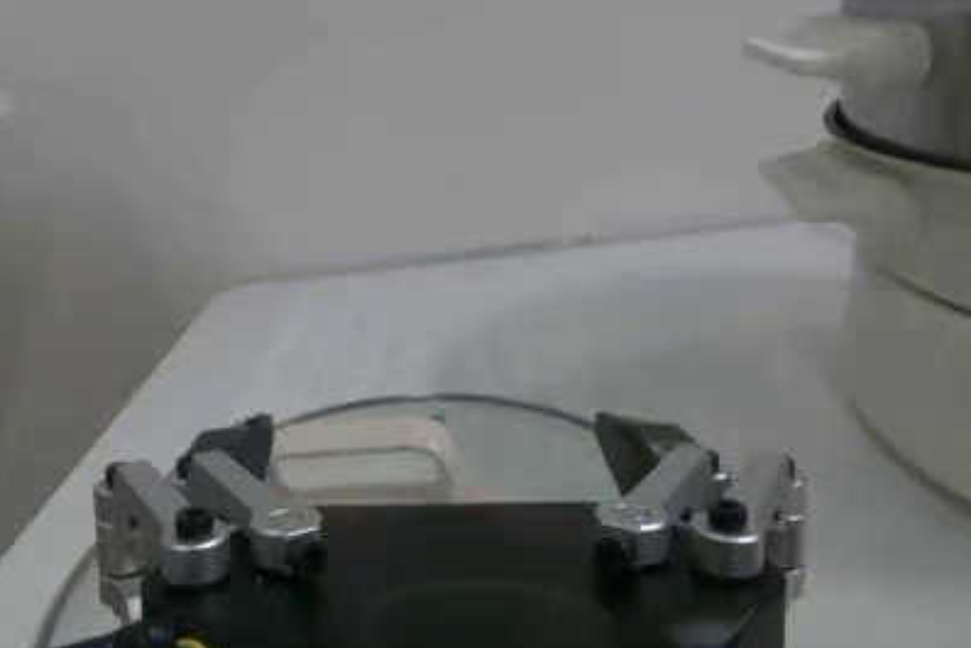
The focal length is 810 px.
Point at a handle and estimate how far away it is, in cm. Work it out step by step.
Pixel: (852, 50)
Endpoints: (747, 44), (930, 58)
Size in the image = √((930 - 747)² + (58 - 44)²) = 184 px
True size ≈ 7.1 cm
Distance = focal length × true size / size in the image = 810 × 7.1 / 184 = 31.3 cm
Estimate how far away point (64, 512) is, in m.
0.429
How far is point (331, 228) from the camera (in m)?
0.724
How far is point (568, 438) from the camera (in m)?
0.416
